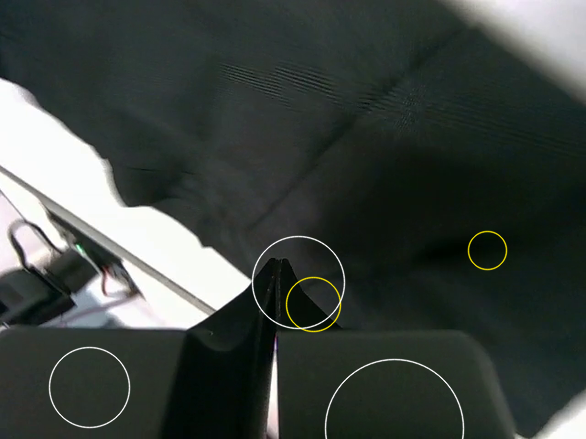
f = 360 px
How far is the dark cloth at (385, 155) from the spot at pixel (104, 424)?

Roughly 11.6 centimeters.

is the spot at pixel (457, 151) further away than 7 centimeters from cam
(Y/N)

Y

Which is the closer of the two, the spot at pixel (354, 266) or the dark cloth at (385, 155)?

The dark cloth at (385, 155), I think.

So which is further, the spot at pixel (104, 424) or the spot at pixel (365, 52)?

The spot at pixel (365, 52) is deeper.

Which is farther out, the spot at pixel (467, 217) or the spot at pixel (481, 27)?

The spot at pixel (467, 217).

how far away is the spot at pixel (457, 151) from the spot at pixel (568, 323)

About 7.8 centimeters apart.

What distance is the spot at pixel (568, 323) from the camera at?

Roughly 12.7 centimeters.

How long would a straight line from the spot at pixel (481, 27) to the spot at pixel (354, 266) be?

roughly 12.2 centimeters

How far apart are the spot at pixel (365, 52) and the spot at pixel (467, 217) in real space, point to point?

Approximately 6.4 centimeters.

